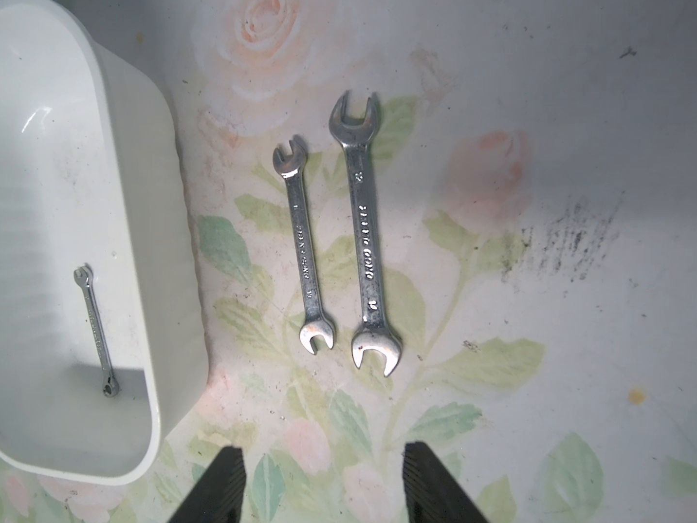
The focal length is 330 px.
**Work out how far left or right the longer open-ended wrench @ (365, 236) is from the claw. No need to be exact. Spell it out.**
Three centimetres to the right

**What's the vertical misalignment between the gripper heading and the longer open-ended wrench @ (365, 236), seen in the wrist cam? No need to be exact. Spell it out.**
Two centimetres up

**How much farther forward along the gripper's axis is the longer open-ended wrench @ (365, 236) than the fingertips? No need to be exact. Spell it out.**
Eleven centimetres

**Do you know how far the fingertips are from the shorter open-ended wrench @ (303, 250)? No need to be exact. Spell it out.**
Twelve centimetres

